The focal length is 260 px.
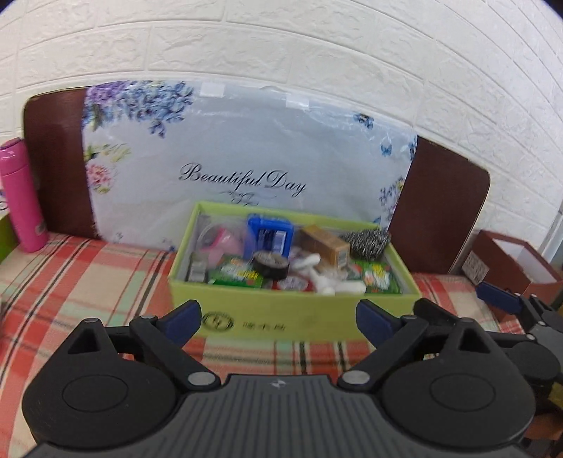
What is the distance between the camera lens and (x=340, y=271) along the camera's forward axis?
0.319 meters

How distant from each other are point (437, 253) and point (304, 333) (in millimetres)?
344

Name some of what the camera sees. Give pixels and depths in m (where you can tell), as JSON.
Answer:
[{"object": "steel scourer", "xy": [368, 241], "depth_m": 0.355}, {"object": "pink bottle", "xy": [23, 197]}, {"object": "blue case", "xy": [270, 234], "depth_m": 0.327}, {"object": "light green open box", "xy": [316, 311], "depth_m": 0.262}, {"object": "black tape roll", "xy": [271, 264], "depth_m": 0.305}, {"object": "tan carton", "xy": [327, 246], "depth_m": 0.329}]

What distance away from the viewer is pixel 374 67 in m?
0.292

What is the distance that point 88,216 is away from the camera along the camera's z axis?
0.357 metres

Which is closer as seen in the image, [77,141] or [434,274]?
[77,141]

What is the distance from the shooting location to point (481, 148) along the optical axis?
0.361m

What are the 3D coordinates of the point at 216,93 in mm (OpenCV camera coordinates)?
(-77, -181, 284)

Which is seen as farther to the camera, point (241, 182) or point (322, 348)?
point (241, 182)

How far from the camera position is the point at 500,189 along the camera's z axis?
0.412 metres

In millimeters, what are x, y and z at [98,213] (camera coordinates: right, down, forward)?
(-294, -41, 355)

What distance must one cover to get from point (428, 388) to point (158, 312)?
1.021 ft

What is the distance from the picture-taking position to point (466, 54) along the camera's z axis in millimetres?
265

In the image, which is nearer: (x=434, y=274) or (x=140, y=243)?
(x=140, y=243)

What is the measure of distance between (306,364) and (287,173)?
0.247 metres

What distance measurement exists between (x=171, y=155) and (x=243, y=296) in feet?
0.705

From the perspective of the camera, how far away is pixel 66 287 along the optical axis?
27.8 cm

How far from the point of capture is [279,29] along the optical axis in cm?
25.9
